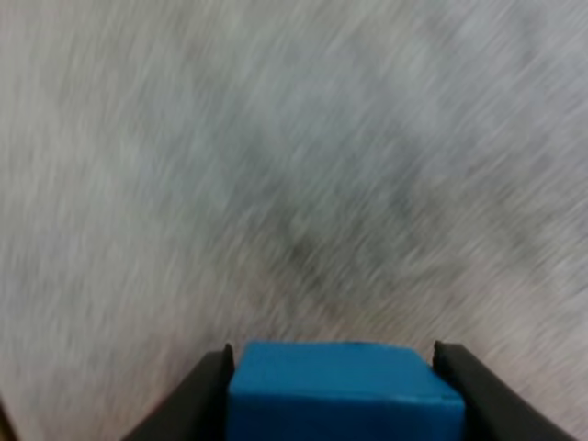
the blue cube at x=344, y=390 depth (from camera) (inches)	3.5
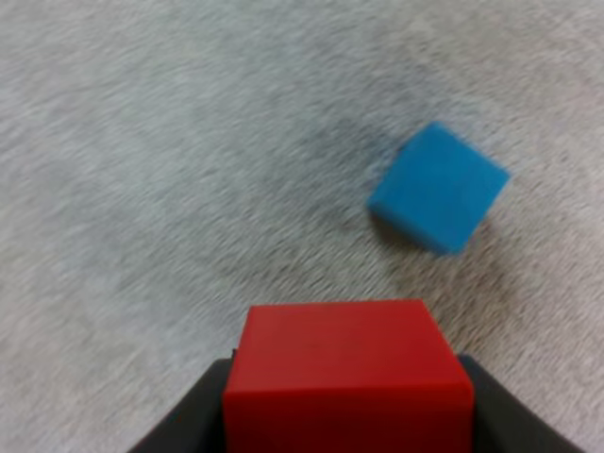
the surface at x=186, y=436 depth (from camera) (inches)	3.2
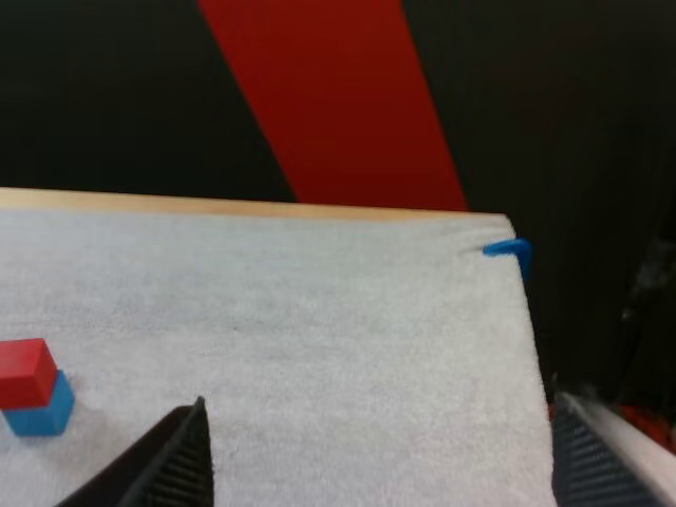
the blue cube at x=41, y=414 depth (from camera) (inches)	20.6
